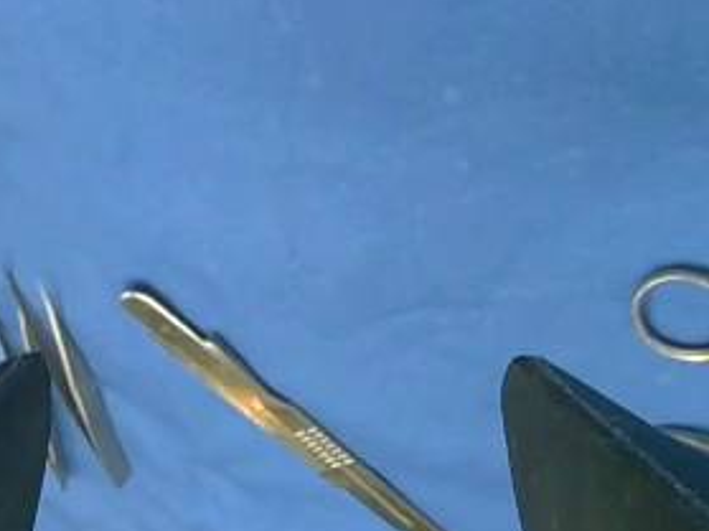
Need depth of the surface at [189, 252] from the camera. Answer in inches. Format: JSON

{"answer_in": 11.0}

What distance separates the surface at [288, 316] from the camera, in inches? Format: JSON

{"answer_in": 11.2}

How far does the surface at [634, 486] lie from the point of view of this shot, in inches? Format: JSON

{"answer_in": 3.7}

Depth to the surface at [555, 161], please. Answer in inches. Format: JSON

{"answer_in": 8.6}

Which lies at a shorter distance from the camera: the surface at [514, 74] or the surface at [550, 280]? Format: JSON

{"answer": "surface at [514, 74]"}

